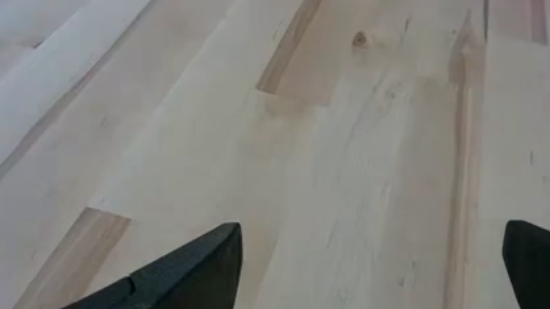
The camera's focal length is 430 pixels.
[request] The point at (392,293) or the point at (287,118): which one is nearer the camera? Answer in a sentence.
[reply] The point at (392,293) is the nearer one.
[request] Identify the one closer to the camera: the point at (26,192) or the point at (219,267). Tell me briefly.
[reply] the point at (219,267)
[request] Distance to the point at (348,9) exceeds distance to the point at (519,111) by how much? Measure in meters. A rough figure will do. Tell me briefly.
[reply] Close to 0.06 m.
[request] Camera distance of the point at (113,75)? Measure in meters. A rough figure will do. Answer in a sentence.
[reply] I'd estimate 0.26 m.
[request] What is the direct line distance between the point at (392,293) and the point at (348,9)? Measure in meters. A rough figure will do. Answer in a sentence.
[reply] My estimate is 0.20 m.
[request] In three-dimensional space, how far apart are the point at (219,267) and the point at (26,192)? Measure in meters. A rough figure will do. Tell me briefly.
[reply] Best guess: 0.16 m.
